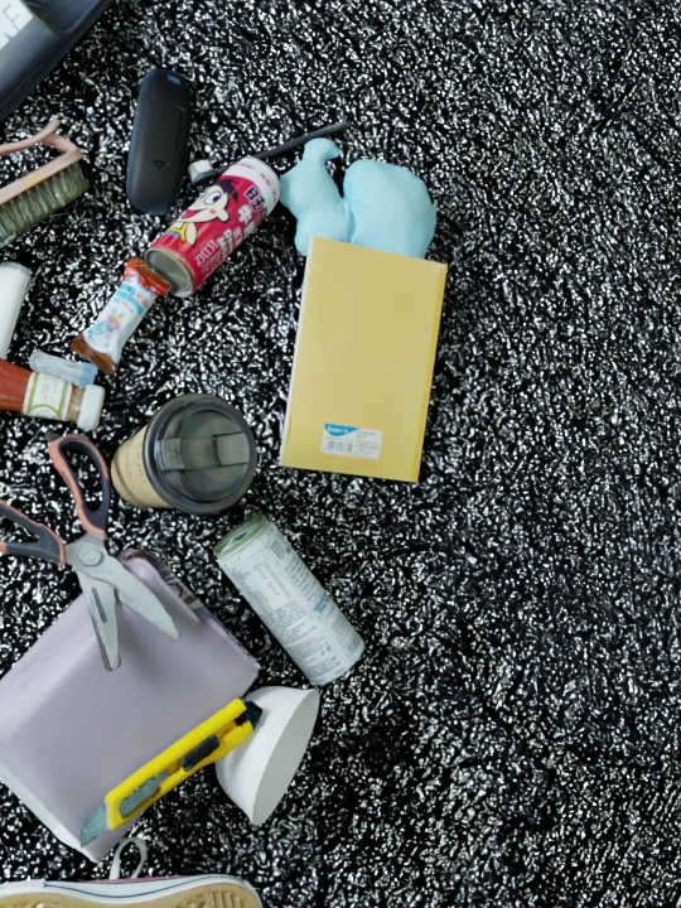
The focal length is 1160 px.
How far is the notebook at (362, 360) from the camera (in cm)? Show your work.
Edges: (378, 251), (348, 475)
Actual size parallel to the image plane ≈ 20.5 cm
Apparent size = √((378 - 348)² + (475 - 251)²) = 226 px
Distance = focal length × actual size / apparent size = 1160 × 20.5 / 226 = 105.2 cm
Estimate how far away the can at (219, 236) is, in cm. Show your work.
Edges: (271, 167), (161, 278)
Actual size parallel to the image plane ≈ 13.6 cm
Apparent size = √((271 - 161)² + (278 - 167)²) = 156 px
Distance = focal length × actual size / apparent size = 1160 × 13.6 / 156 = 101.1 cm
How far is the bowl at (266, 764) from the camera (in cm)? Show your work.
Edges: (317, 689), (251, 823)
Actual size parallel to the image plane ≈ 12.2 cm
Apparent size = √((317 - 251)² + (823 - 689)²) = 149 px
Distance = focal length × actual size / apparent size = 1160 × 12.2 / 149 = 95.0 cm
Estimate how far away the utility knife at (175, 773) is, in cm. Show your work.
Edges: (80, 836), (259, 707)
Actual size parallel to the image plane ≈ 16.3 cm
Apparent size = √((259 - 80)² + (836 - 707)²) = 221 px
Distance = focal length × actual size / apparent size = 1160 × 16.3 / 221 = 85.6 cm
